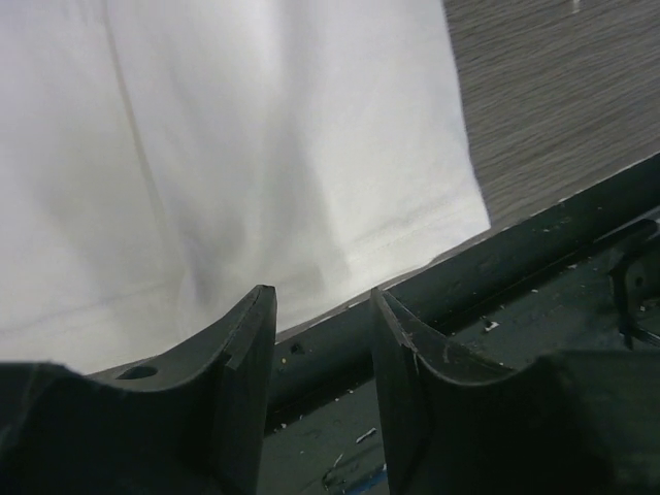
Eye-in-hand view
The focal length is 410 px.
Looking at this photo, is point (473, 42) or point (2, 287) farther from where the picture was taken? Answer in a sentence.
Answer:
Looking at point (473, 42) and point (2, 287), the one further back is point (473, 42).
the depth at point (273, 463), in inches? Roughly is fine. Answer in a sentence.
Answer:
The depth at point (273, 463) is 8 inches.
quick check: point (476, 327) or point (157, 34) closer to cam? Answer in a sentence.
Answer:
Between point (157, 34) and point (476, 327), the nearer to the camera turns out to be point (157, 34).
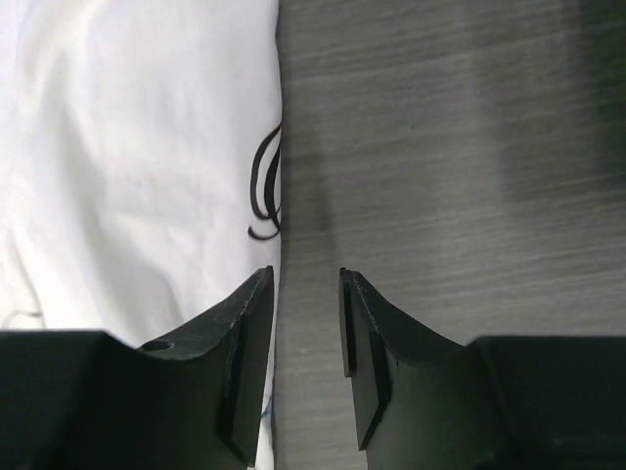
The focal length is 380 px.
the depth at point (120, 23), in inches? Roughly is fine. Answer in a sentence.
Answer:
The depth at point (120, 23) is 6 inches.
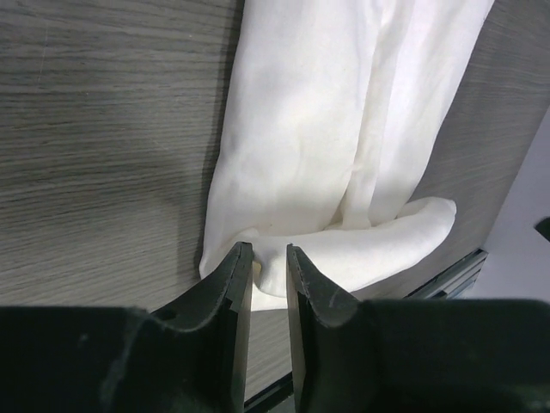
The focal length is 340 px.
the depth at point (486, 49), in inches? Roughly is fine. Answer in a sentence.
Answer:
The depth at point (486, 49) is 13 inches.
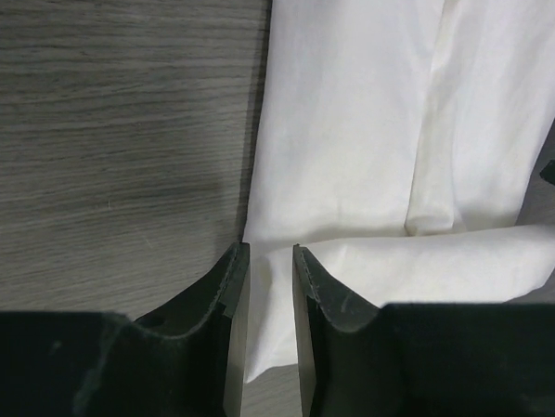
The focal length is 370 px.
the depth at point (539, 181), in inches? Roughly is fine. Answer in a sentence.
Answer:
The depth at point (539, 181) is 12 inches.
